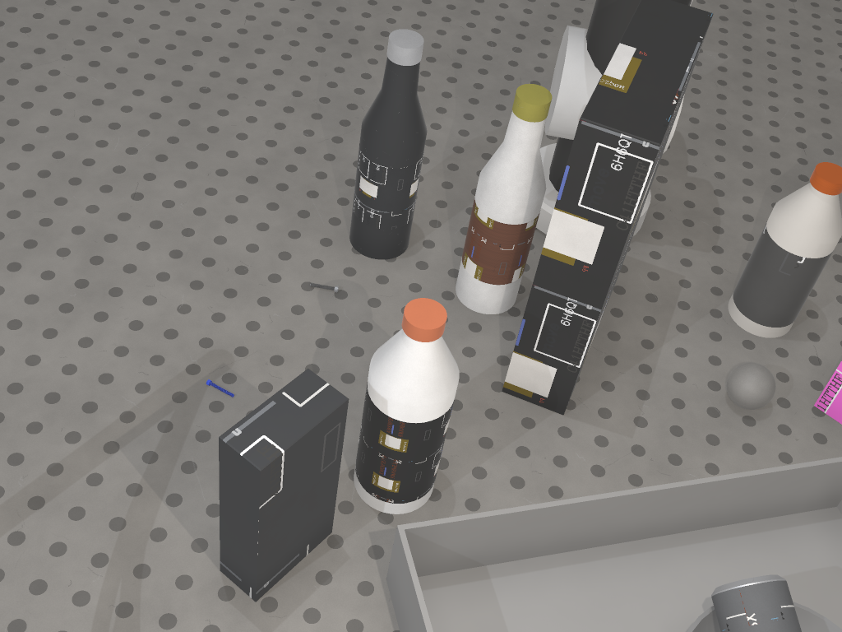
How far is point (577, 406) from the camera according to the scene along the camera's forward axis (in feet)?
3.174

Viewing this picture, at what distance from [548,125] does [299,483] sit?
48.4 centimetres

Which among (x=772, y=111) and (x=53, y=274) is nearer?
(x=53, y=274)

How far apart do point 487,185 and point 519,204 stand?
0.032 m

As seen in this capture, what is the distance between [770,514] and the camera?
2.958 ft

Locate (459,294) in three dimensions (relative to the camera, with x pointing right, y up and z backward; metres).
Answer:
(0.037, 0.021, -1.038)

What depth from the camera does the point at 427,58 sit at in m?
1.322

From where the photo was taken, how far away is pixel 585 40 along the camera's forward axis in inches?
39.98

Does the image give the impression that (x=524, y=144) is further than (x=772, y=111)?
No

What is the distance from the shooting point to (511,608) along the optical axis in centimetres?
81.7

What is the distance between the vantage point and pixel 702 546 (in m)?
0.878

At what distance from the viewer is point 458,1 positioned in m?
1.424

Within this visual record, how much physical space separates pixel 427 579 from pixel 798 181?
0.698 m

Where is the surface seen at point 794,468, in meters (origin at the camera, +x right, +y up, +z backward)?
(0.294, -0.120, -0.853)

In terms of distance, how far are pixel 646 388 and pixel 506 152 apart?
25.6 centimetres

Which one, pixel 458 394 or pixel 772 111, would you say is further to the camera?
pixel 772 111

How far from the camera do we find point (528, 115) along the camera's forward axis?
0.885 m
